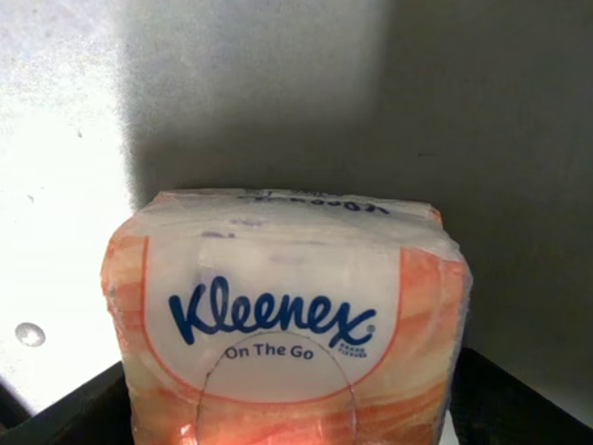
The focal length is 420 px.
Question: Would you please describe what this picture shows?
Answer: A Kleenex On The Go tissue pack with an orange and white wrapper is seen up close against a plain grey surface, with dark gripper parts at the lower edges.

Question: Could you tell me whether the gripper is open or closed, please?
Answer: Open, with the pack between its jaws

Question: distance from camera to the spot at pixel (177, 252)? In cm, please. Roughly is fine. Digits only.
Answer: 6

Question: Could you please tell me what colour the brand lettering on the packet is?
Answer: Dark blue

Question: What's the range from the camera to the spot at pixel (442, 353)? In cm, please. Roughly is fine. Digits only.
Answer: 7

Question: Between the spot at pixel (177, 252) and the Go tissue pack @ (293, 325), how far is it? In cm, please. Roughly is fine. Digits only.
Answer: 2

